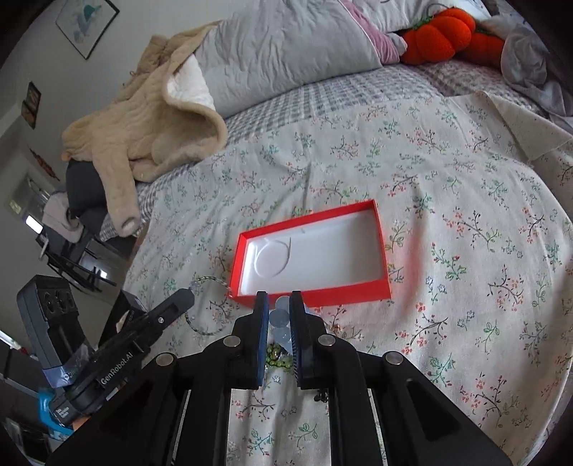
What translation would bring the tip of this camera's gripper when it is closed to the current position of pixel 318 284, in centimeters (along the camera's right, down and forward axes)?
(3.8, 0.7, 9.1)

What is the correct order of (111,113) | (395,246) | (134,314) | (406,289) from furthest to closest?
(111,113)
(134,314)
(395,246)
(406,289)

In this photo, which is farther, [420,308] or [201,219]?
[201,219]

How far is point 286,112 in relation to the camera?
1.586ft

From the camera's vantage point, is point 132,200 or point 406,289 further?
point 132,200

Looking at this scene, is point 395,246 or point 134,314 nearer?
point 395,246

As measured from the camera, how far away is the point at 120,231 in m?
0.744

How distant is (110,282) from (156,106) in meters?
1.912

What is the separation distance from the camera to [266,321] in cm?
9.6

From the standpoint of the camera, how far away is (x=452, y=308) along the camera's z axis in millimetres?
167

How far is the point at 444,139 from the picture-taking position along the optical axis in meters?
0.278

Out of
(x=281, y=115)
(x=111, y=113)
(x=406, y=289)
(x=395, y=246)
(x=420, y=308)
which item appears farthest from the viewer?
(x=111, y=113)

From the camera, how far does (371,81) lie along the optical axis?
0.427m

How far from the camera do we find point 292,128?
0.424 m

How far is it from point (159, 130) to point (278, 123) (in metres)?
0.662

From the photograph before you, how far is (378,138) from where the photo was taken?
1.131 feet

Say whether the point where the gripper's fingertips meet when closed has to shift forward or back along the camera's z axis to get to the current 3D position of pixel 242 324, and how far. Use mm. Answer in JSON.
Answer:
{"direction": "back", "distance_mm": 38}

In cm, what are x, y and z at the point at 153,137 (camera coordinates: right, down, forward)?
(-57.8, -47.6, 79.8)

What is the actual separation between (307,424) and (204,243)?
35.4 centimetres

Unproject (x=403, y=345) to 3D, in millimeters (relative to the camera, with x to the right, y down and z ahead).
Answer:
(120, 100, 173)

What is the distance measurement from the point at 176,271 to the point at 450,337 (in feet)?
1.485

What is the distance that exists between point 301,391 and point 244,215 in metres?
0.310

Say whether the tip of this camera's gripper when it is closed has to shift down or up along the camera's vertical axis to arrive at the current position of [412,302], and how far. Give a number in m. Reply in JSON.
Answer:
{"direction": "down", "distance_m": 0.024}

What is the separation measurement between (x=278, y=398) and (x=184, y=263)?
305mm

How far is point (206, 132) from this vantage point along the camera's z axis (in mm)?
595

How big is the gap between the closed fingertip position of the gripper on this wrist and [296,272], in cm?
11.6

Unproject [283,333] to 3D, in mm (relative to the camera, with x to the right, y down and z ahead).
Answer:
(2, 54, 122)
